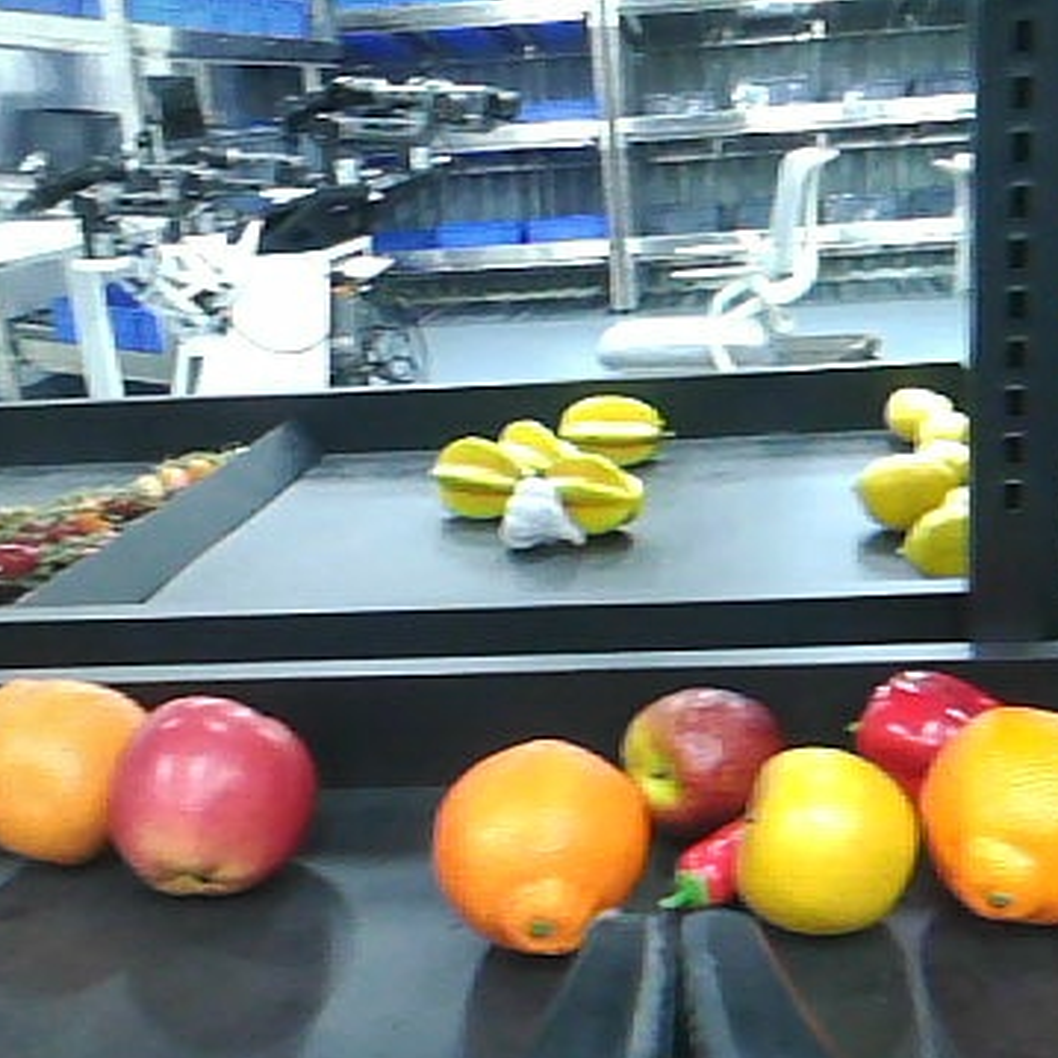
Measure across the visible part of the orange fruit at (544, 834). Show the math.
True size ≈ 9.3 cm
Edges: (467, 917), (612, 763)
Size in pixels = √((612 − 467)² + (917 − 763)²) = 212 px
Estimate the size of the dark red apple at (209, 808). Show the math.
True size ≈ 9.4 cm
Edges: (188, 895), (236, 703)
Size in pixels = √((236 − 188)² + (895 − 703)²) = 198 px
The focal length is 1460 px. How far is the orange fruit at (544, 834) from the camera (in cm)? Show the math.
Distance from the camera = focal length × true size ÷ size in pixels = 1460 × 9.3 ÷ 212 = 64.0 cm
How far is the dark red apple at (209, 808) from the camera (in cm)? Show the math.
Distance from the camera = focal length × true size ÷ size in pixels = 1460 × 9.4 ÷ 198 = 69.3 cm
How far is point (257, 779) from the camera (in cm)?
69.6
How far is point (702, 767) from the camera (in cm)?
70.9
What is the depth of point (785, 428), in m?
1.547
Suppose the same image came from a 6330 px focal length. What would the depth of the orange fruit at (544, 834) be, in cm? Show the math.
Distance from the camera = focal length × true size ÷ size in pixels = 6330 × 9.3 ÷ 212 = 277.7 cm
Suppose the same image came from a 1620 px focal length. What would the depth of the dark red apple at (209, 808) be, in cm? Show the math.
Distance from the camera = focal length × true size ÷ size in pixels = 1620 × 9.4 ÷ 198 = 76.9 cm
